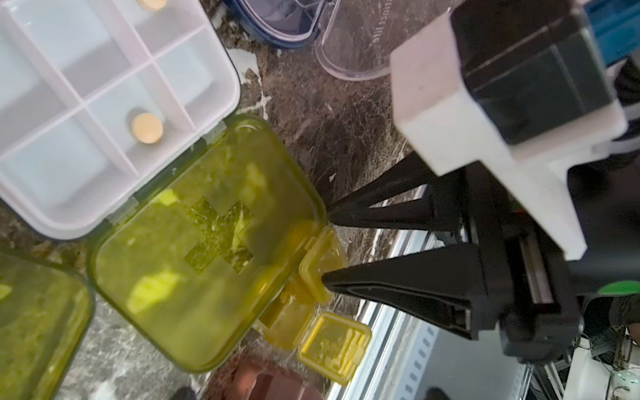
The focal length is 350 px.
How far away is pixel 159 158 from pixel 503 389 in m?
0.627

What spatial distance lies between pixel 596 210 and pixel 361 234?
0.143 m

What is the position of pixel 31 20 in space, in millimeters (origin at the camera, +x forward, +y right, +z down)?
(102, -85, -49)

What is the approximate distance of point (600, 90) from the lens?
0.084m

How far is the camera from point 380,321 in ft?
0.959

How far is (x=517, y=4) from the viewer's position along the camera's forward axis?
82 millimetres

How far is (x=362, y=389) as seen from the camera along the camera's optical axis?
28.4 centimetres

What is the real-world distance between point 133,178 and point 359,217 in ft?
0.397

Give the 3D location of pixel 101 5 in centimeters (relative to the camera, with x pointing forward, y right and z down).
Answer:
(11.4, -7.1, -5.9)

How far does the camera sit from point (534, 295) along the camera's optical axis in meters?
0.132

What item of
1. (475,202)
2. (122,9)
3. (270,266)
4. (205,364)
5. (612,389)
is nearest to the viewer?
(122,9)

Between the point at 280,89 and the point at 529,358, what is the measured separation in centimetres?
17.0

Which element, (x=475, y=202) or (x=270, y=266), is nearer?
(x=475, y=202)

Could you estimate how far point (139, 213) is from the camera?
5.75 inches

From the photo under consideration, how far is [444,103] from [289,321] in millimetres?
142

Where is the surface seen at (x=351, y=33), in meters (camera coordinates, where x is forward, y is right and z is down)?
(0.228, 0.020, -0.099)

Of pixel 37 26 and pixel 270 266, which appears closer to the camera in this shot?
pixel 37 26

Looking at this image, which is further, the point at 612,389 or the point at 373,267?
the point at 612,389

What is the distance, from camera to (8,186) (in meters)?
0.104

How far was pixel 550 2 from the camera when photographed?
7.6cm

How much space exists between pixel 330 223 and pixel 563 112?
13.5cm

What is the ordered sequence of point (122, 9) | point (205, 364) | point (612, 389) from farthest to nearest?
1. point (612, 389)
2. point (205, 364)
3. point (122, 9)

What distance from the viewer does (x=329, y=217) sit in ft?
0.682
